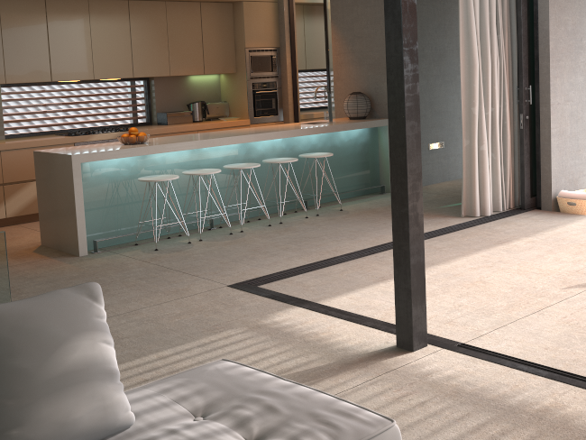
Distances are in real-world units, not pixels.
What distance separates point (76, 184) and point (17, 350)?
184 inches

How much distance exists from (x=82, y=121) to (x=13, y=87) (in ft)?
3.14

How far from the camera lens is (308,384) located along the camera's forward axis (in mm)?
4009

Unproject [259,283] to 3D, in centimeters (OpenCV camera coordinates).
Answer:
(-25, 46, 591)

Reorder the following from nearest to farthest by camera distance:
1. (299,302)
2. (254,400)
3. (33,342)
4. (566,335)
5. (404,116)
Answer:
(33,342) → (254,400) → (404,116) → (566,335) → (299,302)

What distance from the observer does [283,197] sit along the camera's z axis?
28.8 ft

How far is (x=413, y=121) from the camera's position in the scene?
4166 mm

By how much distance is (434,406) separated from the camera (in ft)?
12.1

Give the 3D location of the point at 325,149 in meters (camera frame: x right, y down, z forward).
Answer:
(0.37, -0.81, 9.10)

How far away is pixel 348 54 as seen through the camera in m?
9.92

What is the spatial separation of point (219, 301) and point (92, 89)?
539 centimetres

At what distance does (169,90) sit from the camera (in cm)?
1056

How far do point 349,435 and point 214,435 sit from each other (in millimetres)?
430

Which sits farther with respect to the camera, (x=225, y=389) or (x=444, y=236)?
(x=444, y=236)

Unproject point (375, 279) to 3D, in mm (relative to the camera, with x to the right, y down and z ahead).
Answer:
(608, 438, 5902)

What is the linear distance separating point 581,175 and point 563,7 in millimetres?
1791

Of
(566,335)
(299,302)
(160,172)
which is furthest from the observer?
(160,172)

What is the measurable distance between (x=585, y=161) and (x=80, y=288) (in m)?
6.97

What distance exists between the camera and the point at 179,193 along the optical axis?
7897mm

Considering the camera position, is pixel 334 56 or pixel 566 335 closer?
pixel 566 335

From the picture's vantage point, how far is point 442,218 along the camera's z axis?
7924 millimetres

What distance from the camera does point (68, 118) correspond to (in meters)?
9.84

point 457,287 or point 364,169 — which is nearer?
point 457,287
